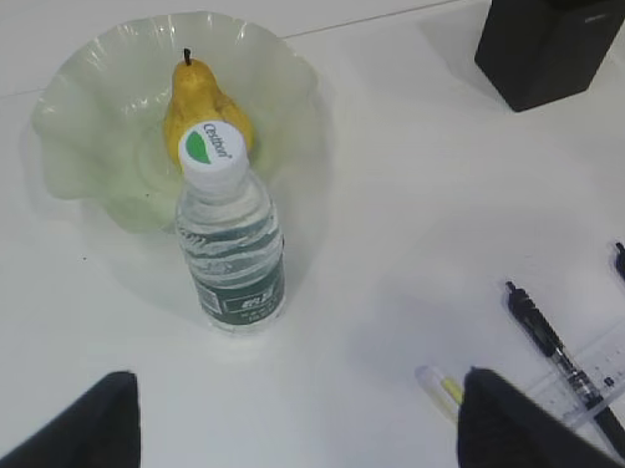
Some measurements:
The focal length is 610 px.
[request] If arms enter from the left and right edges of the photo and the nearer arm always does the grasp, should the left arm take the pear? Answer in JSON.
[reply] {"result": "yes"}
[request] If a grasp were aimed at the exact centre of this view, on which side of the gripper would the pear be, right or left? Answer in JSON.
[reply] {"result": "left"}
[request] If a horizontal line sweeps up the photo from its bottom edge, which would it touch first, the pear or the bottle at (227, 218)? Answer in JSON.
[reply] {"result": "the bottle"}
